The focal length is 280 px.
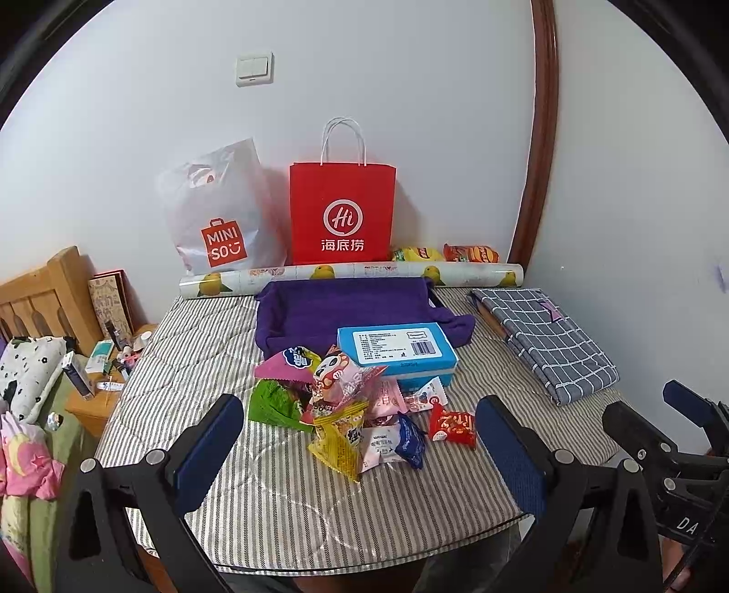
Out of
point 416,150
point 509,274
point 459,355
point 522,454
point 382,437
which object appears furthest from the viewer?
point 509,274

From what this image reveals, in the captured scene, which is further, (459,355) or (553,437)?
(459,355)

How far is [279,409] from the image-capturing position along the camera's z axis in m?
0.300

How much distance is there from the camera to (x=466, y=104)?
0.536 m

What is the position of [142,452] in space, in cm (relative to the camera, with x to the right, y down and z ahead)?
(-27.7, 17.3, 24.6)

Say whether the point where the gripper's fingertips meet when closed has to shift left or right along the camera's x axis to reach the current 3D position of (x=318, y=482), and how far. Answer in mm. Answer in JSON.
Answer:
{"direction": "left", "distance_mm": 43}

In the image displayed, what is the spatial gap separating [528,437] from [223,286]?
59.2 cm

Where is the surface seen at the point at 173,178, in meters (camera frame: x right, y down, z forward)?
(-0.381, -0.285, 0.432)

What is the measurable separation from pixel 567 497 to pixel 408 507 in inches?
9.65

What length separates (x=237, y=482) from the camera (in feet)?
0.809

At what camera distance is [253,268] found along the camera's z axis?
0.565m

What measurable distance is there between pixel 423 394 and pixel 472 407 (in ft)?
0.278

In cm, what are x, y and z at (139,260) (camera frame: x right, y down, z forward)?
(-64.9, -16.8, 62.8)

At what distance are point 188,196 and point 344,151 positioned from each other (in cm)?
36.9

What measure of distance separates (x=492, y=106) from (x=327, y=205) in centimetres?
54.9

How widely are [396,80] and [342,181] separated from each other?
1.032 ft

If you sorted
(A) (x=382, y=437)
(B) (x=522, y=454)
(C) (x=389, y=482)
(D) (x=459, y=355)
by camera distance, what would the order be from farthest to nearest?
(D) (x=459, y=355) → (A) (x=382, y=437) → (C) (x=389, y=482) → (B) (x=522, y=454)

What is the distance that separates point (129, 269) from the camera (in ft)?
2.080

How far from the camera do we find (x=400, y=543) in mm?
205

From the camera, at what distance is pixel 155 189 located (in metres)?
0.531

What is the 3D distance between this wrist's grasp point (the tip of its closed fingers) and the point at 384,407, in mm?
196

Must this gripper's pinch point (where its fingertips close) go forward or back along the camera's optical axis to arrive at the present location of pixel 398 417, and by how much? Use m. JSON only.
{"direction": "forward", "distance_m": 0.170}

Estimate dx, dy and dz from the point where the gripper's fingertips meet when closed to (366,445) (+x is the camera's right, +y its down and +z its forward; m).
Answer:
(0.008, 0.106, 0.153)

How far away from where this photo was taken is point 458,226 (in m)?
0.754

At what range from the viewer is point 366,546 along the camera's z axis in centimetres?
20.3

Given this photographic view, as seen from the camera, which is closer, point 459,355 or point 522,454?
point 522,454
